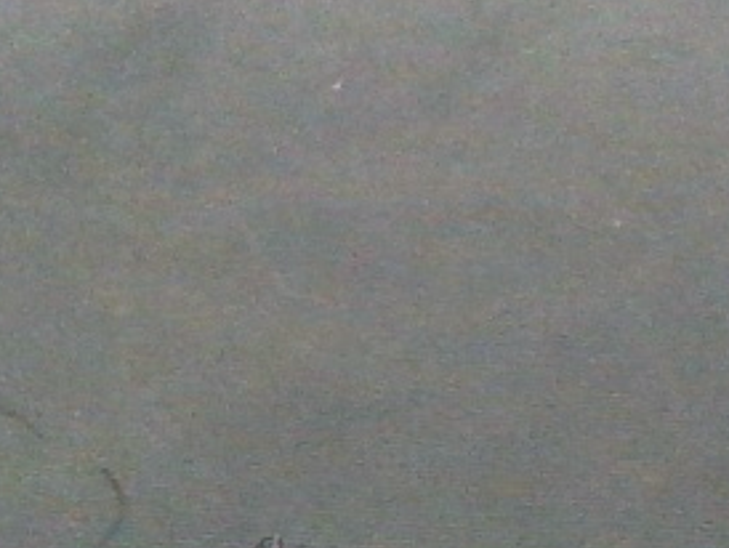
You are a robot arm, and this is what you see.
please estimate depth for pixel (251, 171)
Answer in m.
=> 0.523 m
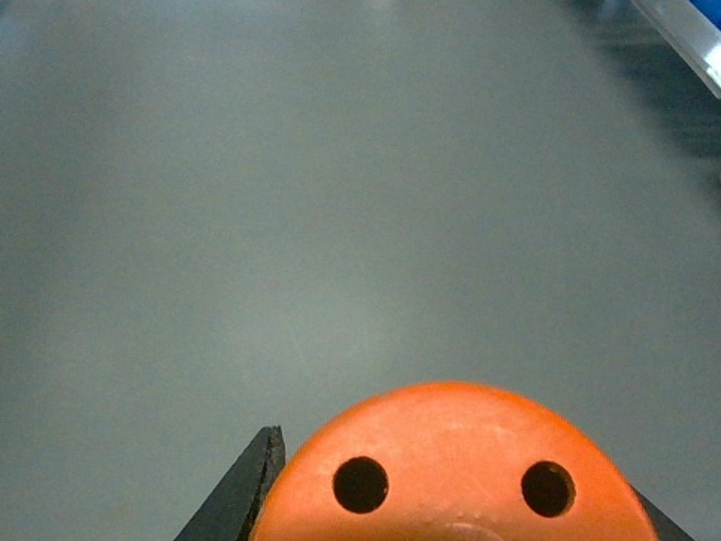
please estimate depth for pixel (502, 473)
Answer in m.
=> 0.064 m
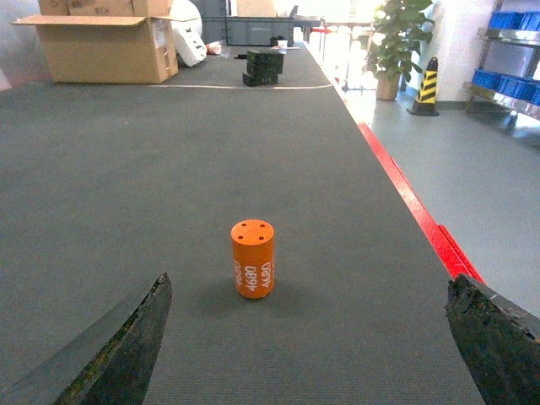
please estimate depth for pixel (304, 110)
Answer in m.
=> 1.060 m
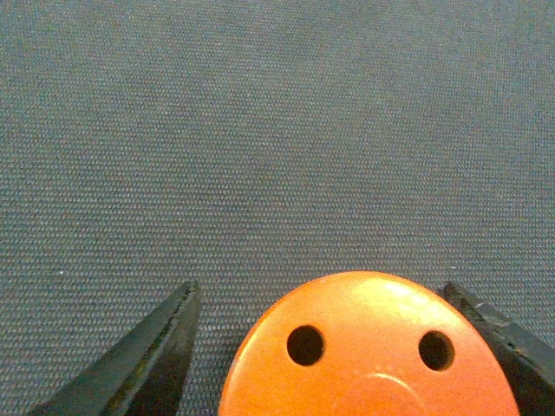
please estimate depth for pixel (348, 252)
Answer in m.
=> 0.133 m
